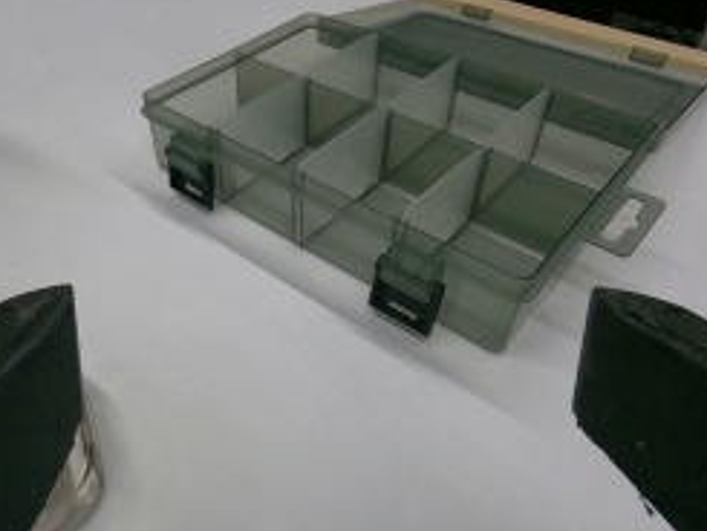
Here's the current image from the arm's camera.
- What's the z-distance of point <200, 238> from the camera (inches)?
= 11.0
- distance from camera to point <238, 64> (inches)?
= 12.9
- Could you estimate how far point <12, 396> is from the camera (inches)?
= 2.4
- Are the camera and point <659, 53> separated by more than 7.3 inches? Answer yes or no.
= yes
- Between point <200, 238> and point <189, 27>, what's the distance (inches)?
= 9.1
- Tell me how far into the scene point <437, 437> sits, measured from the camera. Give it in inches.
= 8.4
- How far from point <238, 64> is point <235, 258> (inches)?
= 4.6
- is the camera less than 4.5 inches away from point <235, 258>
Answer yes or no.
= no
